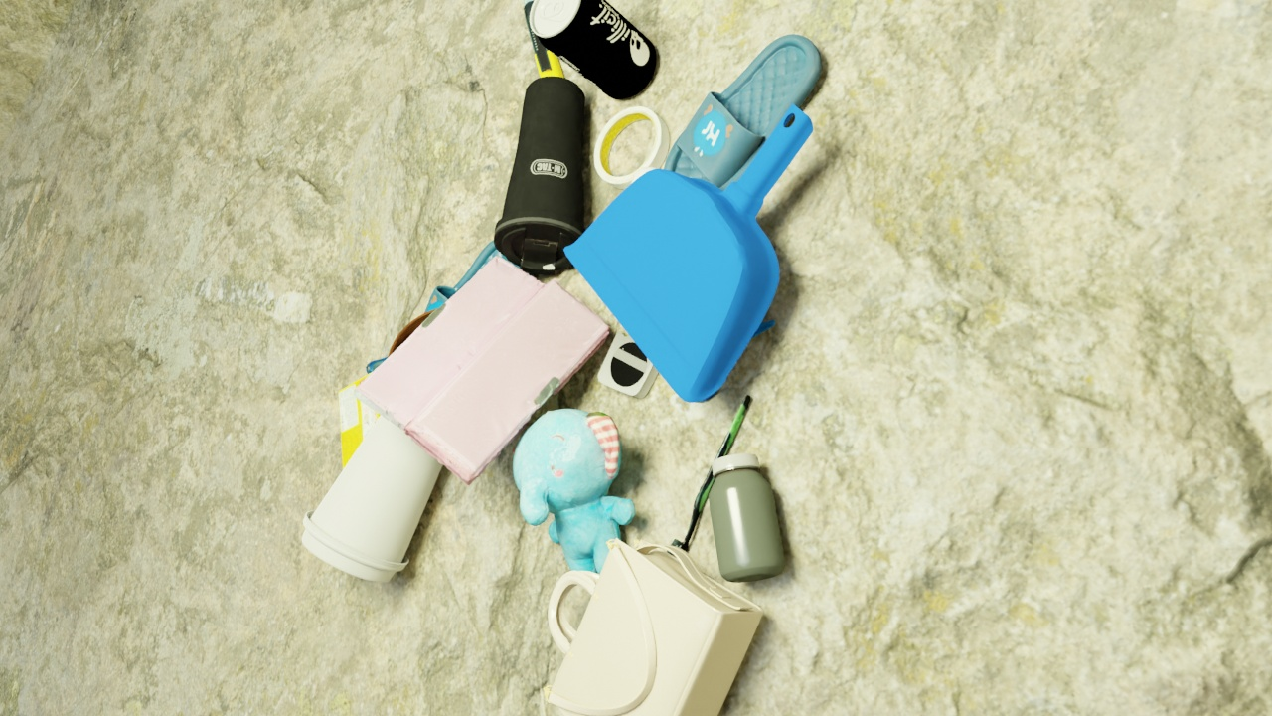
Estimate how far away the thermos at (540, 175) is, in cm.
106.0
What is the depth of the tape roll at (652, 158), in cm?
104.2
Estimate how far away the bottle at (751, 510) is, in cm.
82.6
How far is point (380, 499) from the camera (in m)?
1.015
